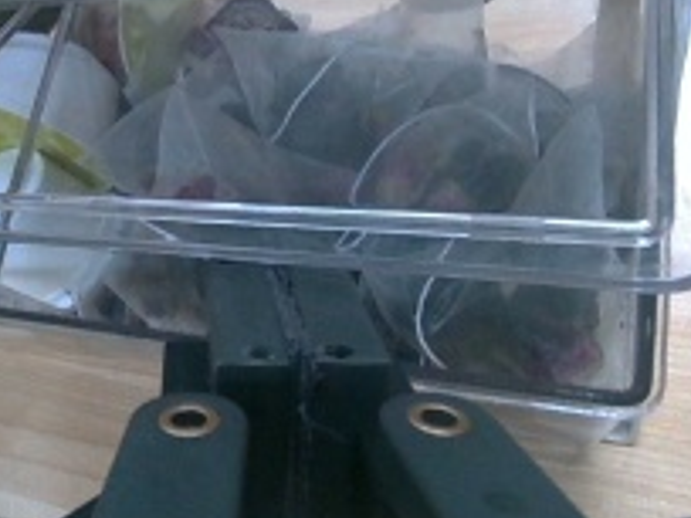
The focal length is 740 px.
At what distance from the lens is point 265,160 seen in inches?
7.12

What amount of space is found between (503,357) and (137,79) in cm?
12.4

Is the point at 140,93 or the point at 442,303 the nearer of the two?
the point at 442,303

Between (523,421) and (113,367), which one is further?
(113,367)

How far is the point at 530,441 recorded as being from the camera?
0.198 m

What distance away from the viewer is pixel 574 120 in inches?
6.29

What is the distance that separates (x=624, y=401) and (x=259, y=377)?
60 mm

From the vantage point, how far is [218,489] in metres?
0.062

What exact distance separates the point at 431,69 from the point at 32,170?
0.105 meters

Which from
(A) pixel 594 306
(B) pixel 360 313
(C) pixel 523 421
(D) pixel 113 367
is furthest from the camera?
(D) pixel 113 367

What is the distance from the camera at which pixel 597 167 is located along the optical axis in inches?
5.85

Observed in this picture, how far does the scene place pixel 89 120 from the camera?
0.189m

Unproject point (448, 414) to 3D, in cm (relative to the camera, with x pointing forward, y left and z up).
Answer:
(7.7, -1.0, -1.6)

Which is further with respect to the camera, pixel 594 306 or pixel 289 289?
pixel 594 306

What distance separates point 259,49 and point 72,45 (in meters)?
0.051

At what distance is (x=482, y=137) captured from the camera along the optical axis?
0.169m

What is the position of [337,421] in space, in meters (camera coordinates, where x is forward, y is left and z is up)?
(0.082, 0.001, -0.018)

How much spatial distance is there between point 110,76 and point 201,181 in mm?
50

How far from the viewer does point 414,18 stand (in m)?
0.195

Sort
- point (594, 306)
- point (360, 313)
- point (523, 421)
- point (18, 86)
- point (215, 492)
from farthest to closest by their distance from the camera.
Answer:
point (523, 421)
point (18, 86)
point (594, 306)
point (360, 313)
point (215, 492)

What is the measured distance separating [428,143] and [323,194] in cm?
2.6

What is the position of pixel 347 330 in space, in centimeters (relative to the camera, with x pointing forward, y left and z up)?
(8.9, 0.0, -0.8)

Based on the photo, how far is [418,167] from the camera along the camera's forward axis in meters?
0.173
